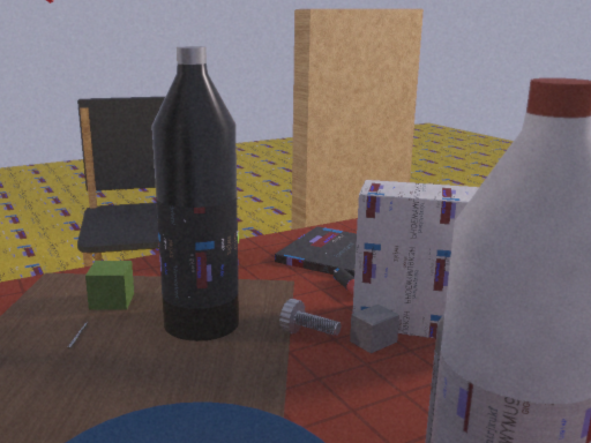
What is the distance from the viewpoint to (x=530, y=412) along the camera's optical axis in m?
0.324

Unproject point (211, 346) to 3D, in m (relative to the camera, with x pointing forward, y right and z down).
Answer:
(0.665, -0.092, 0.136)

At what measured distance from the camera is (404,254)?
673 millimetres

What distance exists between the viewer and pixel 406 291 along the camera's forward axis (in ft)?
2.250

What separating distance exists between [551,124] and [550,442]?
0.537 ft

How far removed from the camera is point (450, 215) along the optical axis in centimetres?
64.9

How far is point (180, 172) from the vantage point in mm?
615

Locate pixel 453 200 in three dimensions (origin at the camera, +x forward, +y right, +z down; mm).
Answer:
(646, 161, -22)

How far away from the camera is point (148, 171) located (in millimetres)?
2218

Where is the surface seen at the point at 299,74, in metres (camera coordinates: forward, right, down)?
(2.154, 0.011, -0.512)

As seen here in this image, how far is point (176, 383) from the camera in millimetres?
597

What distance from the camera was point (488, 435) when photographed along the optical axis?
0.337m

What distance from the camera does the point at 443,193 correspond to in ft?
2.200
